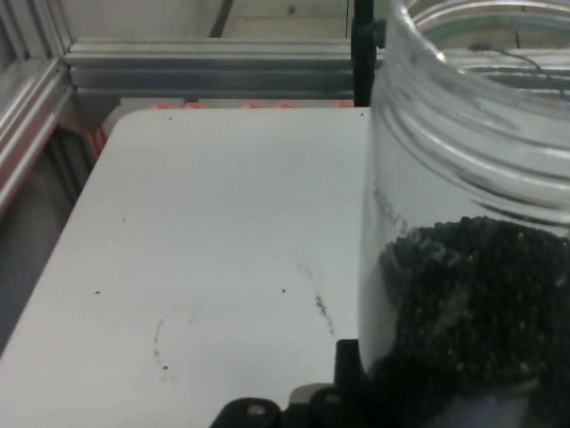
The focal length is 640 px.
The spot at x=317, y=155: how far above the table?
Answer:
Its height is 0.000 metres.
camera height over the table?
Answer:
The camera is at 0.348 metres.
